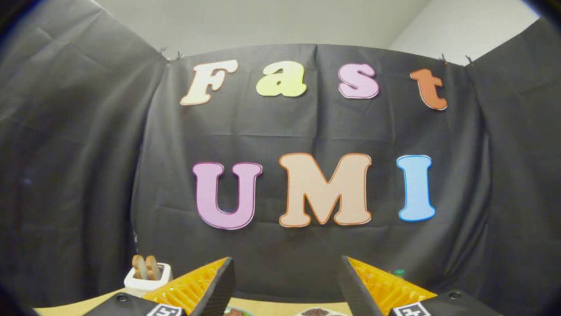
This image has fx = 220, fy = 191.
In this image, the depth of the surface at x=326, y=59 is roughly 101.0 centimetres.
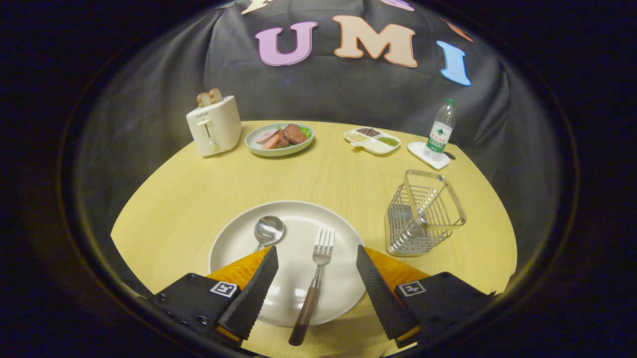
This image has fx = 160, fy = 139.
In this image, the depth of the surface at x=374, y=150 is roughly 43.7 centimetres.
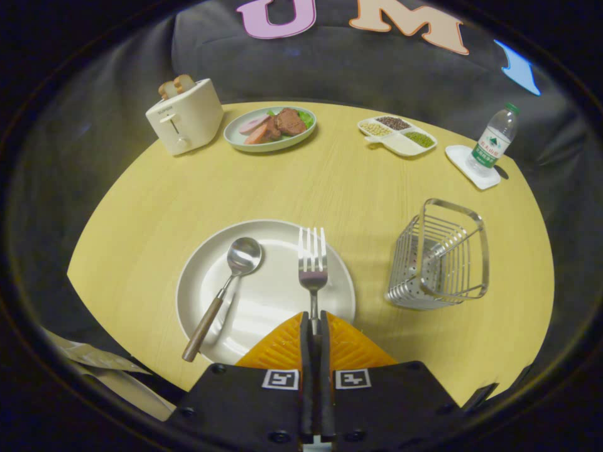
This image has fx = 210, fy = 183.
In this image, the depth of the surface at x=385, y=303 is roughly 22.7 centimetres.
